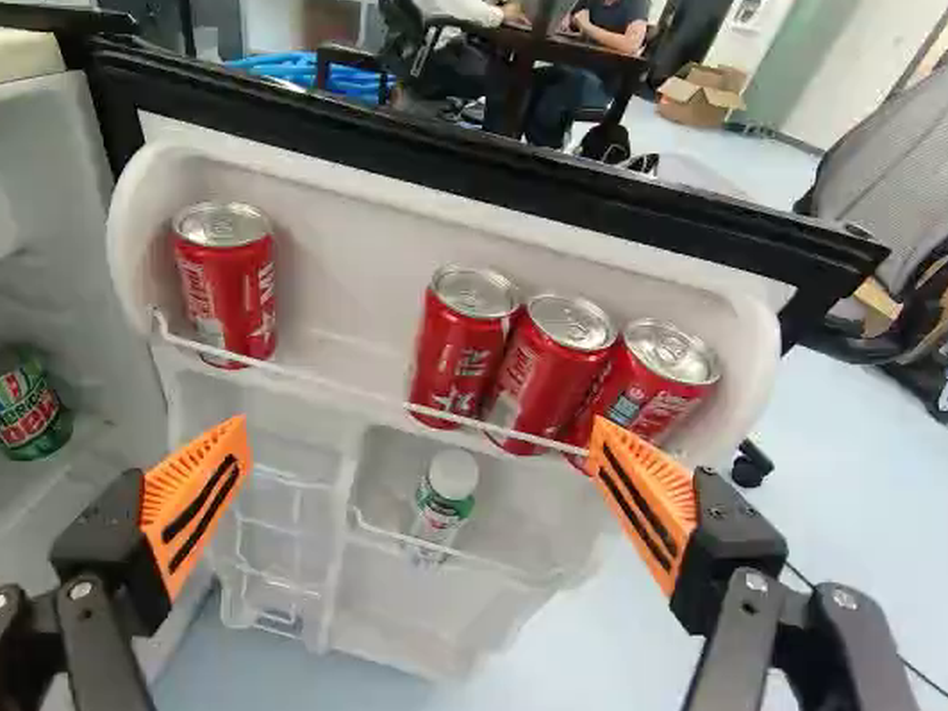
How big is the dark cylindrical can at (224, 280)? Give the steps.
True span ≈ 9.3 cm
Edge pixels: (222, 204), (227, 348)
Span in pixels = √((227 - 222)² + (348 - 204)²) = 144 px
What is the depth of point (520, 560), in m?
0.402
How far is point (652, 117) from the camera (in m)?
5.205
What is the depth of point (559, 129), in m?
2.547
